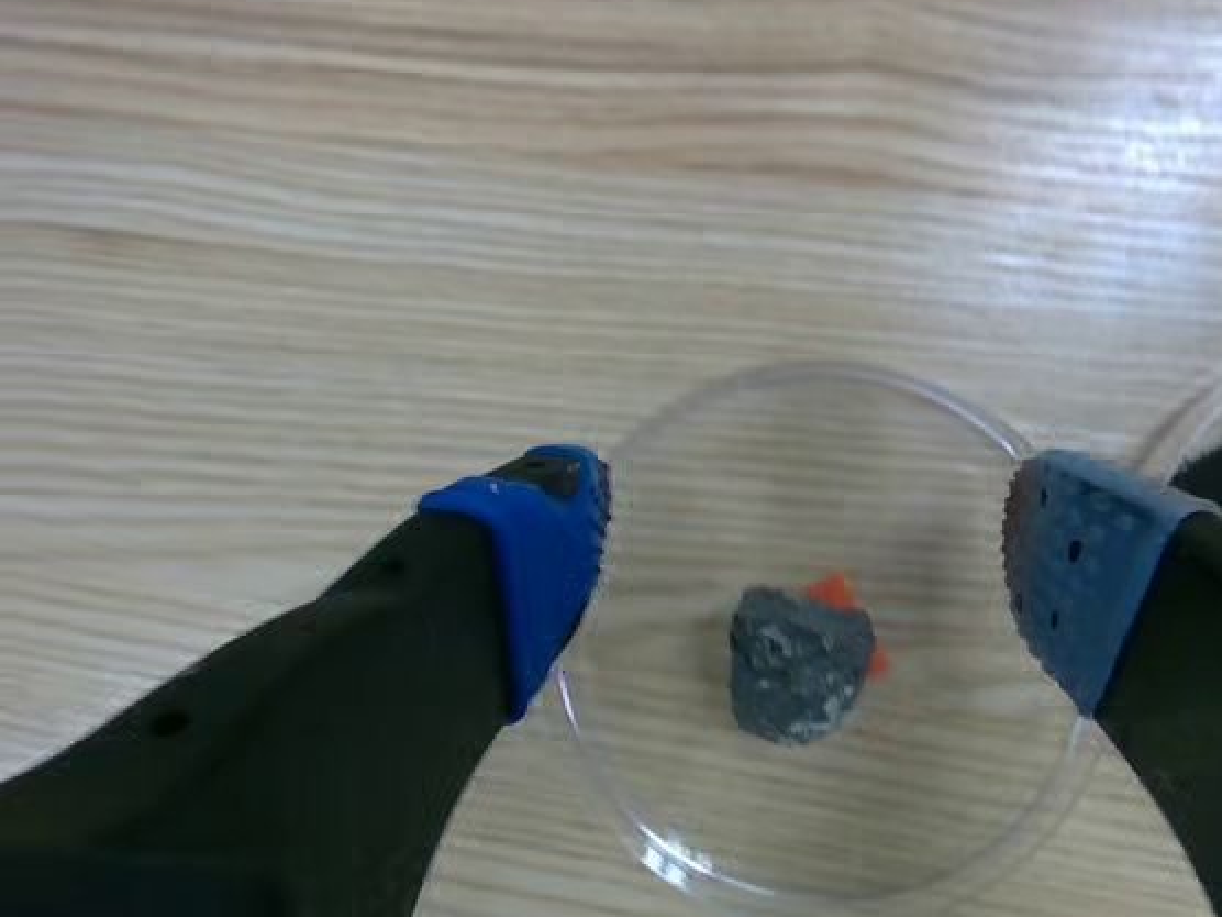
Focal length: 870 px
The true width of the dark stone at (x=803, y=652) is 20 mm.
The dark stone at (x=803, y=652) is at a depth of 130 mm.
